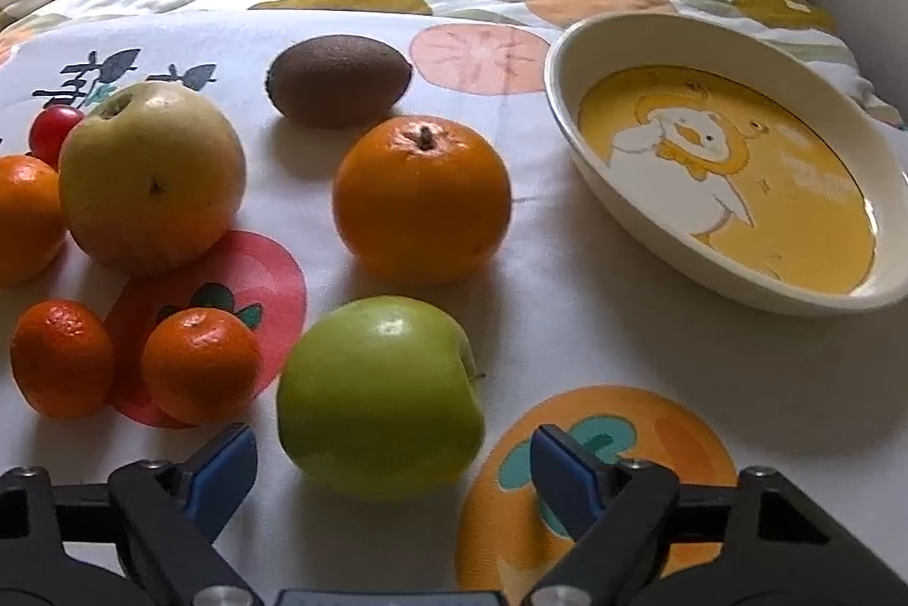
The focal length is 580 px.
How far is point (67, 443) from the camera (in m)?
0.172
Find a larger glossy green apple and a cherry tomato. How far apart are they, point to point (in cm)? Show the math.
Larger glossy green apple: at (380, 396), depth: about 11.9 cm
Cherry tomato: at (54, 132), depth: about 24.0 cm
Difference in the image plane: about 19.2 cm
Depth difference = 24.0 - 11.9 = 12.1 cm
Distance = sqrt(difference in the image plane^2 + depth difference^2) = sqrt(19.2^2 + 12.1^2) = 22.7 cm
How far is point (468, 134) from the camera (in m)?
0.186
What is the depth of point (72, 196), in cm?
18.2
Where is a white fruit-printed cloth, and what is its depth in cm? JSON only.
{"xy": [575, 356], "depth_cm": 18.8}
